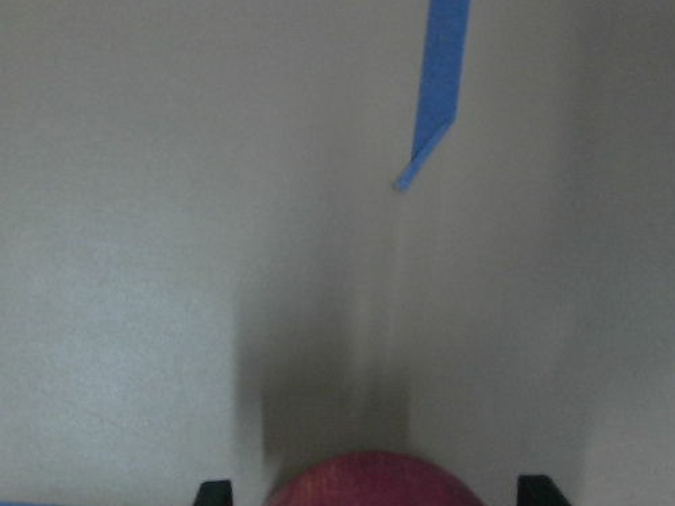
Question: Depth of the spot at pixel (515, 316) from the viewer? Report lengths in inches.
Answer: around 6.5 inches

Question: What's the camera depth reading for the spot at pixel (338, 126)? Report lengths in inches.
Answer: around 6.2 inches

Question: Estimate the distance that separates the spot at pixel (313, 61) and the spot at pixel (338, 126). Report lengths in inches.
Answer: around 0.7 inches

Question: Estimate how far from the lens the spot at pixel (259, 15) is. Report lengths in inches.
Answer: around 6.1 inches

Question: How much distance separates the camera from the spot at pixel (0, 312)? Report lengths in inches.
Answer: around 6.4 inches

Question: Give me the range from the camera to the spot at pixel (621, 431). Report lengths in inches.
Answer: around 6.8 inches

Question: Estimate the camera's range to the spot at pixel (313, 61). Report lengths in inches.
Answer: around 6.2 inches

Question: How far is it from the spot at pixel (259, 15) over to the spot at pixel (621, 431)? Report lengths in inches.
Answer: around 5.7 inches

